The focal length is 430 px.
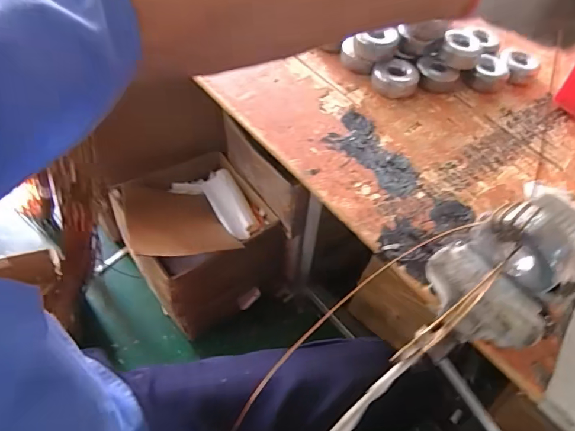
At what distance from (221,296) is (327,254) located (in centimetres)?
36.7

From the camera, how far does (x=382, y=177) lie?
59.5 cm

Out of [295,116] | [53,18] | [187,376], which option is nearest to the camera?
[53,18]

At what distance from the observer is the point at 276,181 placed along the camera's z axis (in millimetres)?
957

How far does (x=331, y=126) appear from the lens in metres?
0.65

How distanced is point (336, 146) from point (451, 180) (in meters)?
0.17

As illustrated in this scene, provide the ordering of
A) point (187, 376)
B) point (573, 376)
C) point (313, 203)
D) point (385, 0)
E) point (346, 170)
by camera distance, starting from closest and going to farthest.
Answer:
point (385, 0), point (573, 376), point (187, 376), point (346, 170), point (313, 203)

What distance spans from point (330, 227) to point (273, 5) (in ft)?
3.29

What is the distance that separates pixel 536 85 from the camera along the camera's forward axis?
2.381 ft

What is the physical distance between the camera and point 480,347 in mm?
449

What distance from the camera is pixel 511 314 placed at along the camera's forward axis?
1.094ft

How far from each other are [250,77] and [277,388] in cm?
48.2

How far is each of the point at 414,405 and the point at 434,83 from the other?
67.6 centimetres

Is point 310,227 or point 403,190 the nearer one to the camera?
point 403,190

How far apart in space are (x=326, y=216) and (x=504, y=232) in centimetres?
91.5

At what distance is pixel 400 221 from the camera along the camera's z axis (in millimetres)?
548

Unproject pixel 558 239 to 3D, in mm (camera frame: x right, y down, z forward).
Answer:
(219, 19, 330)

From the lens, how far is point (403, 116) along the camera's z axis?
676 millimetres

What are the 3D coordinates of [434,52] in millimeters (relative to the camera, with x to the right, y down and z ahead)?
(250, -275, 729)

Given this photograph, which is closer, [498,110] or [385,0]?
[385,0]

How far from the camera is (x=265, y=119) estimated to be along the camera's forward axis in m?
0.66

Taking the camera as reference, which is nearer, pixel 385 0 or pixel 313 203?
pixel 385 0

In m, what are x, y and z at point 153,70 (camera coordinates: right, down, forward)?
(-0.096, -0.104, 0.324)
